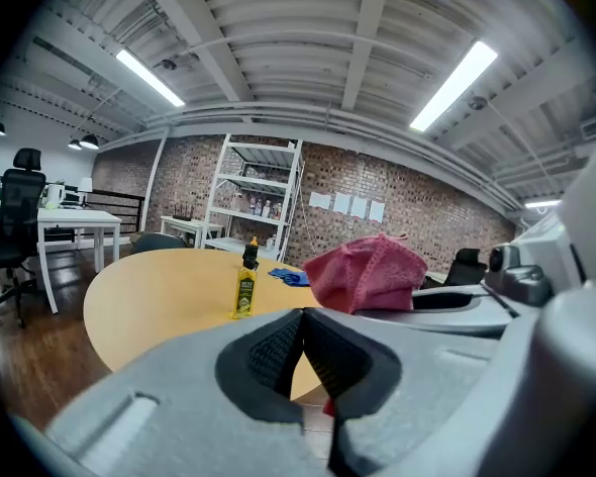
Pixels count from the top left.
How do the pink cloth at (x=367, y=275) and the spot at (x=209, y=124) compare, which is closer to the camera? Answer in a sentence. The pink cloth at (x=367, y=275) is the nearer one.
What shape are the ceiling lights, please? Long and rectangular
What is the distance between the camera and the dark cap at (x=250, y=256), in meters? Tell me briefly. Estimated at 0.37 m.
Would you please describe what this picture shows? A wrist-level view shows a dark two-fingered gripper in front of a table holding a bottle of yellow liquid and a blue item, with a pinkish-red cloth nearby and shelves against a brick wall in the background.
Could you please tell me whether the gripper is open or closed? The gripper looks closed, with its fingertips meeting.
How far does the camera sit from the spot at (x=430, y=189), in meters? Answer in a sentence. It's roughly 2.02 m from the lens.
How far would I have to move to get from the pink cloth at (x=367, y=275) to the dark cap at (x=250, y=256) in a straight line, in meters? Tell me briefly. About 0.32 m apart.
